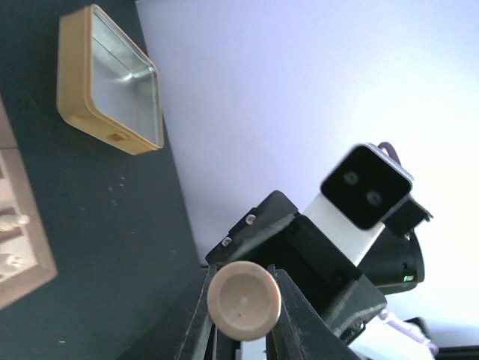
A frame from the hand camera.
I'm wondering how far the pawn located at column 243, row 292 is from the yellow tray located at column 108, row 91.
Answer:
53.0 centimeters
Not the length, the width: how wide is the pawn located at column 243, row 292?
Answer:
1.9 centimeters
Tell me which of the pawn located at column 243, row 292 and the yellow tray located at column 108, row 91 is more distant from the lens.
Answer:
the yellow tray
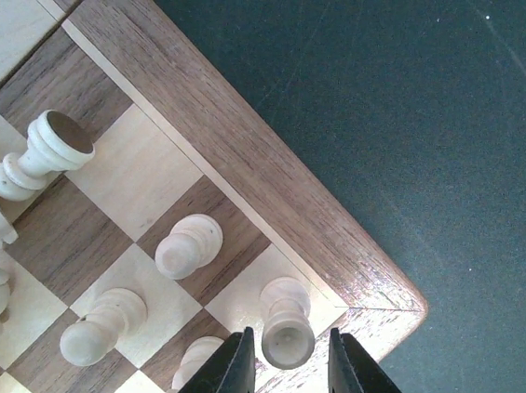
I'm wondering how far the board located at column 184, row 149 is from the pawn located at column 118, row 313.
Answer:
5.2 centimeters
